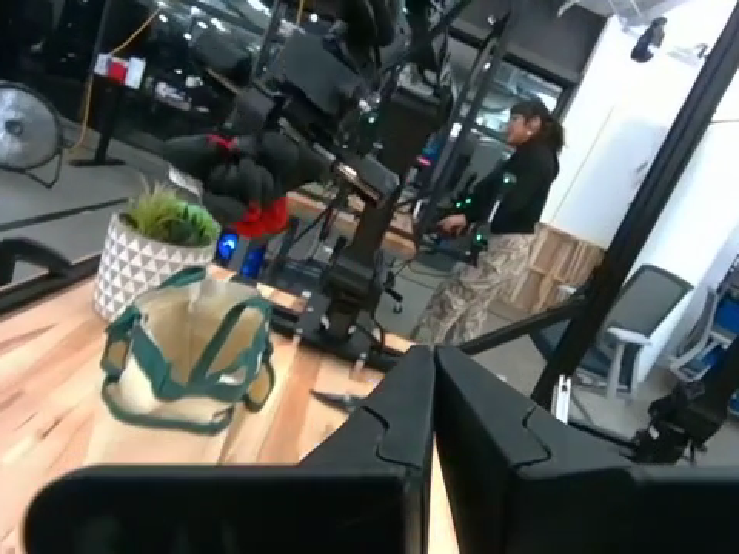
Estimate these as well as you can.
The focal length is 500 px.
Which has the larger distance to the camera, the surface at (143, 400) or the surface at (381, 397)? The surface at (143, 400).
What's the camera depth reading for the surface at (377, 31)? 39.4 cm.
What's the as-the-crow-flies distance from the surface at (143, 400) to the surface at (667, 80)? 576.1 cm.
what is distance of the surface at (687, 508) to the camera 3.5 cm.
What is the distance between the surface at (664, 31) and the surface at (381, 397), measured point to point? 582.2 cm.
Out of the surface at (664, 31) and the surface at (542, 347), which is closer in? The surface at (542, 347).
